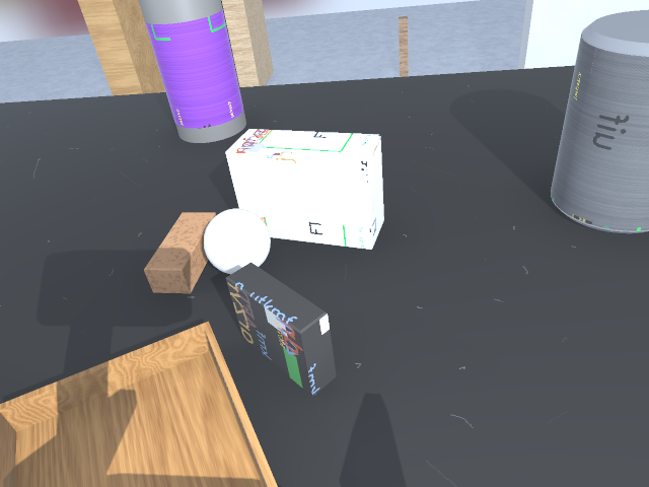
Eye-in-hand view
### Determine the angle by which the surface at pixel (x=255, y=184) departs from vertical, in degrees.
Roughly 0 deg.

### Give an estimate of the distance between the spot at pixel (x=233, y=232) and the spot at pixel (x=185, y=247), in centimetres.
Roughly 4.0 cm.

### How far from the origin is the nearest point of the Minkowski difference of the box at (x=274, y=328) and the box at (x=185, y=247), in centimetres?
Roughly 5.4 cm.

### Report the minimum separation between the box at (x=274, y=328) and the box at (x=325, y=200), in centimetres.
Roughly 7.3 cm.

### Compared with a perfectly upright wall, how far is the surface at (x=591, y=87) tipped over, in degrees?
Roughly 0 deg.

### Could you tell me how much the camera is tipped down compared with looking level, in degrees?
Roughly 36 deg.

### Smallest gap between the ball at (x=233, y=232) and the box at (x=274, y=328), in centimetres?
Roughly 3.4 cm.

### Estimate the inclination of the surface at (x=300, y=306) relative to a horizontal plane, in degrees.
Roughly 0 deg.

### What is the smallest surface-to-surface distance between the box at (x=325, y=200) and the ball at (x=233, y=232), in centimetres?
Roughly 1.2 cm.

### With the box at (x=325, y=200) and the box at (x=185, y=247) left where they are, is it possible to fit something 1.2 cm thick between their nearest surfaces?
Yes.

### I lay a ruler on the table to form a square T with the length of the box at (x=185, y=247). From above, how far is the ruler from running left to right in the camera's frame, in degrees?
Roughly 13 deg.

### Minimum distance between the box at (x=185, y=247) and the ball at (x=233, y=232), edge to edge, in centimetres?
Roughly 0.6 cm.

